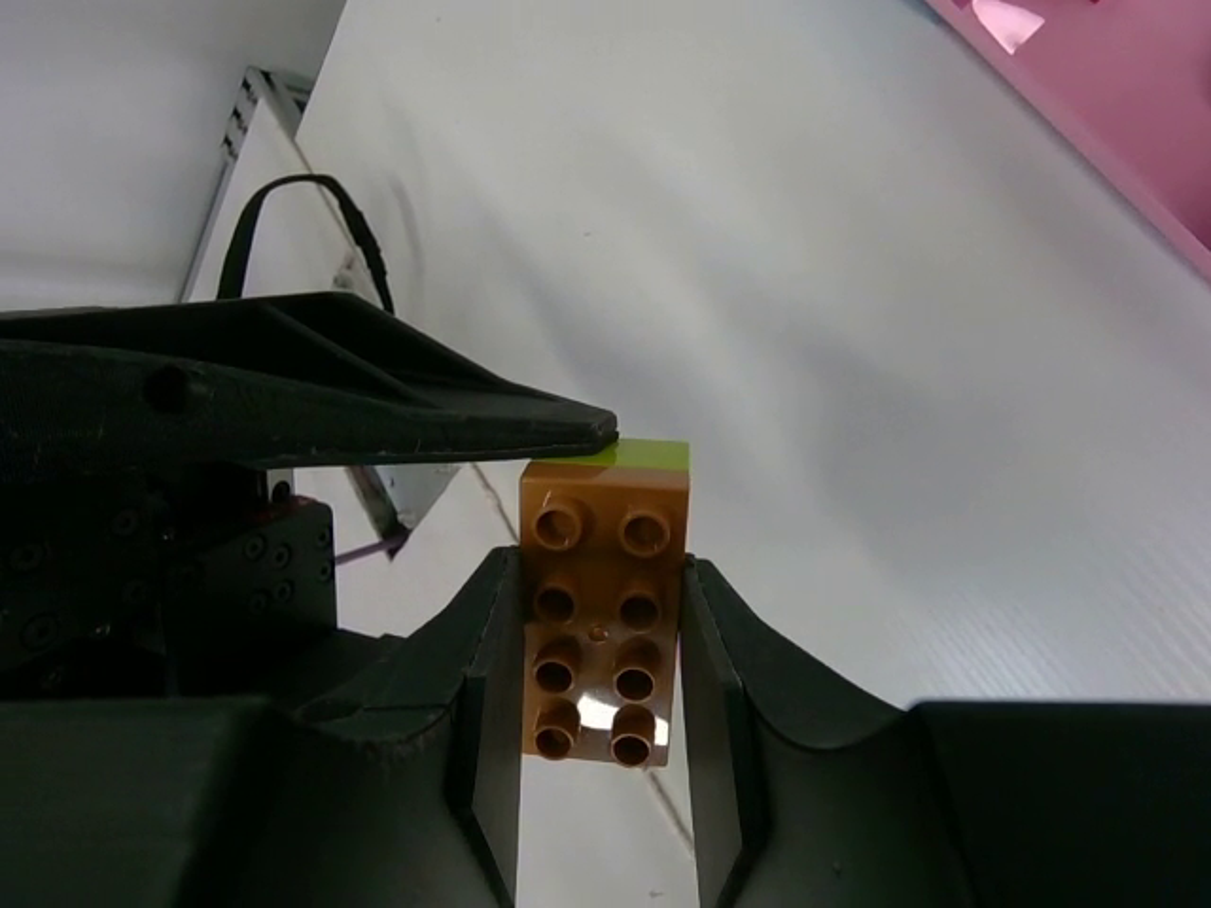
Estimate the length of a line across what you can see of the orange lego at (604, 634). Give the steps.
Real size ~ 6.4 cm
Edges: (604, 453), (604, 759)
Size in pixels = 759 - 453 = 306 px
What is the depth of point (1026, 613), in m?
0.293
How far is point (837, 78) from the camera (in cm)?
32.0
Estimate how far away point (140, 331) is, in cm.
13.3
